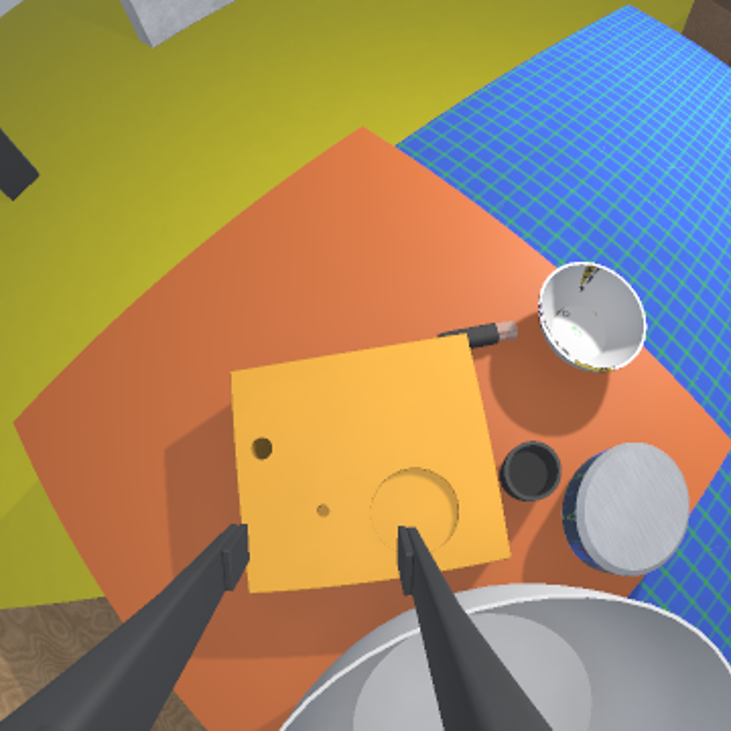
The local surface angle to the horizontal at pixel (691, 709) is 85 deg.
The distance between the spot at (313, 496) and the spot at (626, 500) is 7 in.
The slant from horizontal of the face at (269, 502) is 0 deg.
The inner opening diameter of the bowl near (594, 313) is 3 in.
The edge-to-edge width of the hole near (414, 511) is 2 in.
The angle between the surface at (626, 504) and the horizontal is 0 deg.
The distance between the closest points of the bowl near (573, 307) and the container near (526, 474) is 2 in.
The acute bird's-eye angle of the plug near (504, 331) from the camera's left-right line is 10 deg.
